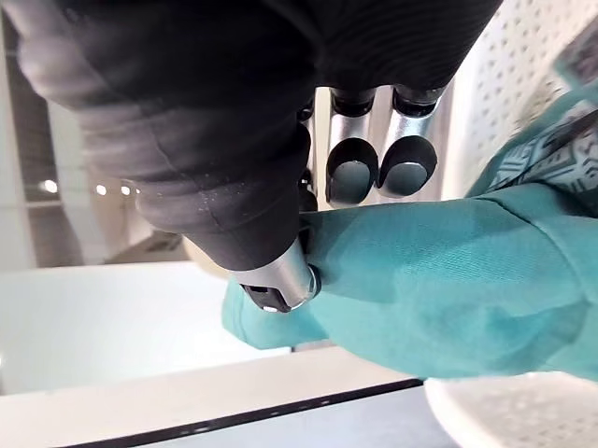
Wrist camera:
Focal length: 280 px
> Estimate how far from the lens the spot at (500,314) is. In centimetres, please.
9.5
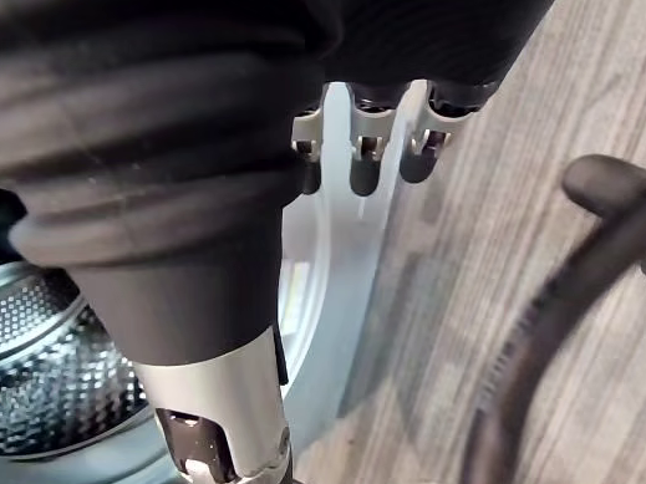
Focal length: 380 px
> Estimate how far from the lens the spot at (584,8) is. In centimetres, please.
50.4
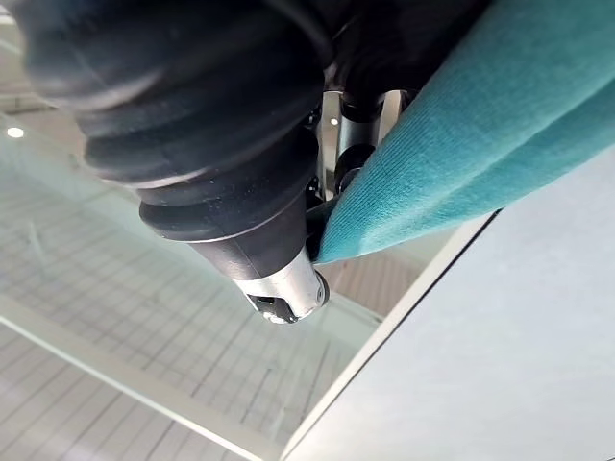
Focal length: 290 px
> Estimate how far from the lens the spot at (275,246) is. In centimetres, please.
6.8
